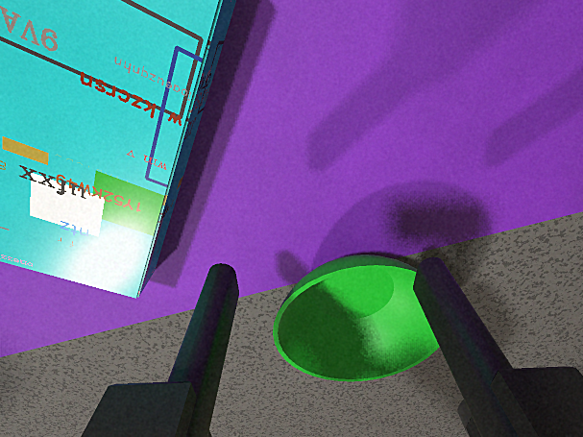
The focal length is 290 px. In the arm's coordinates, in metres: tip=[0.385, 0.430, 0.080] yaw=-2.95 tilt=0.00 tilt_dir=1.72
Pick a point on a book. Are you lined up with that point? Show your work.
Book: pixel (101, 116)
Going straight down, the gripper lands at: (319, 219)
Gap right in the image: about -0.091 m
Gap up in the image: about 0.070 m
Image right, in the arm's axes = (cos(yaw), sin(yaw)) = (cos(-2.95), sin(-2.95)) = (-0.982, -0.190)
Image up, in the arm's axes = (-sin(yaw), cos(yaw)) = (0.190, -0.982)
Move = gap right * image right + gap up * image up = -0.091 * (-0.982, -0.190) + 0.070 * (0.190, -0.982) = (0.103, -0.051) m
New position = tip + move = (0.385, 0.430) + (0.103, -0.051) = (0.488, 0.379) m
Length of the move = sqrt(0.103^2 + (-0.051)^2) = 0.115 m
Lined up (within 0.02 m)? 0.115 >= 0.02, so no
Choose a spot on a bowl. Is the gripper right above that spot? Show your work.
Bowl: pixel (354, 321)
Going straight down, the gripper lands at: (319, 219)
Gap right in the image: about 0.028 m
Gap up in the image: about -0.090 m
Image right, in the arm's axes = (cos(yaw), sin(yaw)) = (cos(-2.95), sin(-2.95)) = (-0.982, -0.190)
Image up, in the arm's axes = (-sin(yaw), cos(yaw)) = (0.190, -0.982)
Move = gap right * image right + gap up * image up = 0.028 * (-0.982, -0.190) + (-0.090) * (0.190, -0.982) = (-0.045, 0.083) m
New position = tip + move = (0.385, 0.430) + (-0.045, 0.083) = (0.340, 0.513) m
Length of the move = sqrt((-0.045)^2 + 0.083^2) = 0.094 m
Lined up (within 0.02 m)? 0.094 >= 0.02, so no
